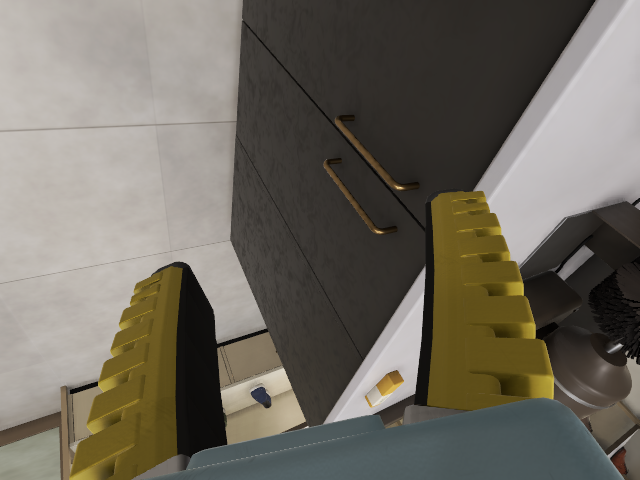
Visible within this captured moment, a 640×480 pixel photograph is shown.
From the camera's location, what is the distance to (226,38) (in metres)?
1.05

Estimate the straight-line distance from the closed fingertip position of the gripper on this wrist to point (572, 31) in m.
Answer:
0.32

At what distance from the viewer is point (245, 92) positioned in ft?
3.38

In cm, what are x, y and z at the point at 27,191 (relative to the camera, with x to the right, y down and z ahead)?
(-89.6, -14.9, 110.8)

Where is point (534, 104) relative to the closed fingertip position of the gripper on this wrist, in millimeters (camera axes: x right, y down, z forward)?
(197, -131, 187)

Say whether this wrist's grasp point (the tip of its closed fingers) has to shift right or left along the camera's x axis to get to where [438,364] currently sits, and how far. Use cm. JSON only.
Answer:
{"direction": "right", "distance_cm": 2.5}

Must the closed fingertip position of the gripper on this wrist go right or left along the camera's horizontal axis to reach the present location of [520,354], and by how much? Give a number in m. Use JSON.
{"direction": "right", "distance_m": 0.038}

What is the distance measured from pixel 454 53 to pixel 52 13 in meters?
0.95

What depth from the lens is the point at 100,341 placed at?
5.829 feet

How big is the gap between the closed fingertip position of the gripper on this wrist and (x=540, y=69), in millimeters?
322

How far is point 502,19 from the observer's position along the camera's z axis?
35.0cm

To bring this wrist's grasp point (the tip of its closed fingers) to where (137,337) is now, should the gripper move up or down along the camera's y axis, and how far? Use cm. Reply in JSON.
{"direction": "down", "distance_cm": 1.9}

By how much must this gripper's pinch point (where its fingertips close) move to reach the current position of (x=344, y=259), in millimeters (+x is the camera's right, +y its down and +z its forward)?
(51, 30, 569)

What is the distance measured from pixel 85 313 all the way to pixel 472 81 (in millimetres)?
1768

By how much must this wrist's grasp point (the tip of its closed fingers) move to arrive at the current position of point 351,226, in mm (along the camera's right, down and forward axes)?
(61, -33, 524)

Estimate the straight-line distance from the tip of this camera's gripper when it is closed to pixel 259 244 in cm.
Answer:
106.4

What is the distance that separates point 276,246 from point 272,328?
0.34m

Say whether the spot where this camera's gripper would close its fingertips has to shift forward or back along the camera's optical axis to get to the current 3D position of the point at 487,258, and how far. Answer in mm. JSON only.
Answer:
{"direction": "back", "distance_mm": 50}

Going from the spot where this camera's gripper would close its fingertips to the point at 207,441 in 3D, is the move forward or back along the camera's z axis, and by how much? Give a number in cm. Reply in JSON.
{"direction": "back", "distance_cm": 6.0}

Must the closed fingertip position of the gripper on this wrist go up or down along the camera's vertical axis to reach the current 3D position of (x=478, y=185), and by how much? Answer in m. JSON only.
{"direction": "up", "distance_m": 0.068}
